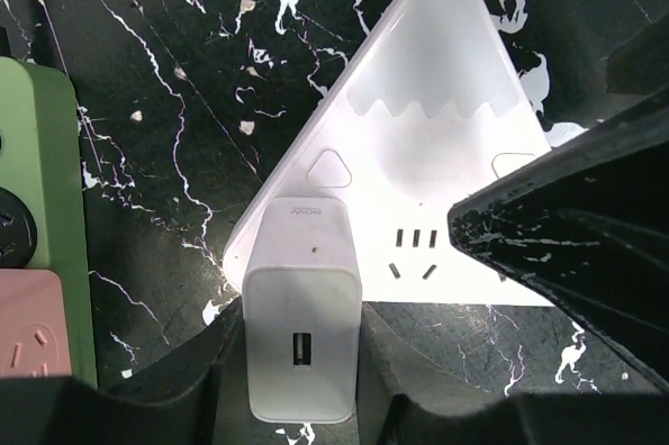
Query: If your gaze crosses the photo side to side and lands on the white adapter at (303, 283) later than the white triangular power strip at (427, 118), which edge is it heading toward, right or left?
Result: left
Query: To approach the white adapter from the side away from the green power strip at (15, 145), do I come in from the left or right, in the camera view?
Result: right
Query: If the gripper's shell got scuffed by the green power strip at (15, 145), which side, left or right in the camera's view, would the scuff least likely be on?
Result: right
Query: To make the white adapter as far from the camera as the green power strip at (15, 145), which way would the white adapter need to move, toward the camera or away from the camera?
Result: away from the camera
Query: If you slide a card upward over the picture from the bottom, which of the white adapter or the green power strip at (15, 145) disappears later?
Result: the green power strip
Query: If an ultrasonic sensor beside the lens pinged both, which echo would return first: the white adapter or the green power strip at (15, 145)?
Result: the white adapter
